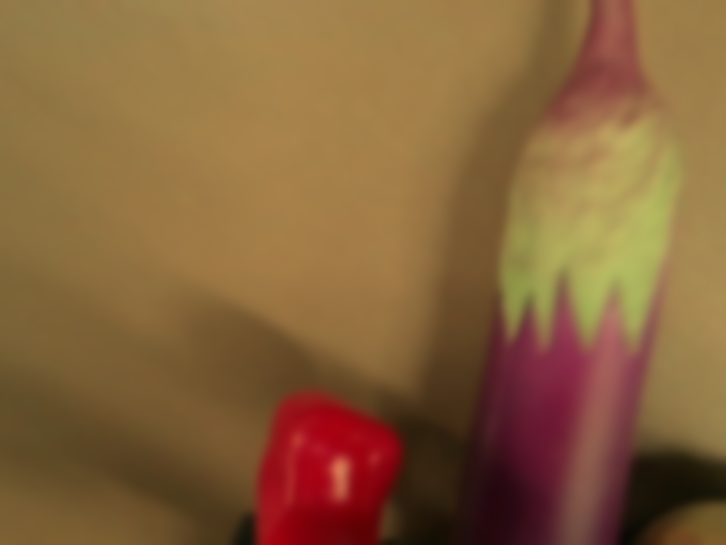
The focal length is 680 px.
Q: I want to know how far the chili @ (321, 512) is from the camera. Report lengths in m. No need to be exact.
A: 0.12 meters
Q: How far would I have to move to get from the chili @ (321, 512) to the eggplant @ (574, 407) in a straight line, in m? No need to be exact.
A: 0.05 meters
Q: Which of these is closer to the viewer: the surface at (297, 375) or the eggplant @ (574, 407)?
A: the eggplant @ (574, 407)
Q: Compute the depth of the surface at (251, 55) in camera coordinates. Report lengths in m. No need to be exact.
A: 0.16 meters
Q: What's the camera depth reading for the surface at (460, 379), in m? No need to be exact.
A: 0.17 meters
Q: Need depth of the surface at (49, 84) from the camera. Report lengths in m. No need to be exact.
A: 0.16 meters
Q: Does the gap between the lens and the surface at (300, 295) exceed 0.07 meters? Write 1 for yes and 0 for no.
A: 1
